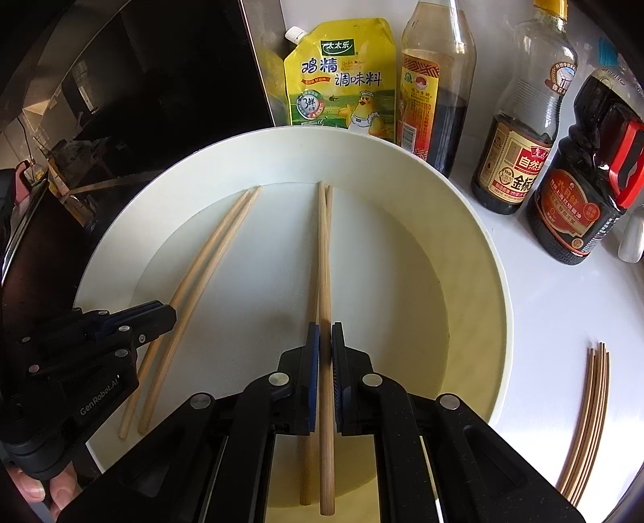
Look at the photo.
### For this image, determine the depth of the yellow seasoning pouch at x=338, y=76.
About 20.9 cm

### Between the wide white bowl at x=483, y=250 and the spot at x=118, y=268, what's closest to the camera?
The wide white bowl at x=483, y=250

### What's the z-distance of the spot at x=123, y=244 from the camera?
About 16.9 cm

